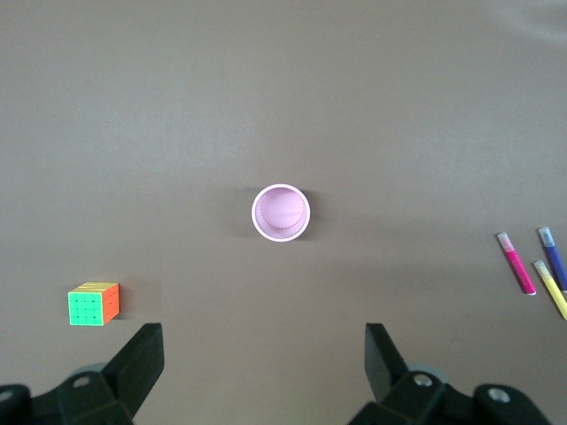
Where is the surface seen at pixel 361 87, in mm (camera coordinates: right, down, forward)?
(132, -227, 601)

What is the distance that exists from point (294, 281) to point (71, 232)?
1.402 feet

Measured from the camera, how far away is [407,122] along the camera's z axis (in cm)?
60.8

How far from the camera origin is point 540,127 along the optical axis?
1.990ft

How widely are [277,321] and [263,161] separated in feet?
0.99

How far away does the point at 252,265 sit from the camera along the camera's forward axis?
2.103 feet

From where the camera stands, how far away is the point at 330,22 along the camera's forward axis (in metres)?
0.59

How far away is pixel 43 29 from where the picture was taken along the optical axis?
1.954 feet

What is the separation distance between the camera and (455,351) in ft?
2.15

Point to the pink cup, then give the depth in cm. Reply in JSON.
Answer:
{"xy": [281, 212], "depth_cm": 62.5}

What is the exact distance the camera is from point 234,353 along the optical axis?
2.168 ft

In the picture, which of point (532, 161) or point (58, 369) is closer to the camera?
point (532, 161)

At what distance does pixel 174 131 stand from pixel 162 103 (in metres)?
0.05

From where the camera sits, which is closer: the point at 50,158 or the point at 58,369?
the point at 50,158

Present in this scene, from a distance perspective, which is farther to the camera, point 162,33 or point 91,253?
point 91,253

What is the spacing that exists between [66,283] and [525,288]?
2.837 feet

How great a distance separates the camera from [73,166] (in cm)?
62.3

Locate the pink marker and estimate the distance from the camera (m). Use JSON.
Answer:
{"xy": [516, 264], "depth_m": 0.628}

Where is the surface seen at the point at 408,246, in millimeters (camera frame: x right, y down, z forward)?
(227, 56, 634)
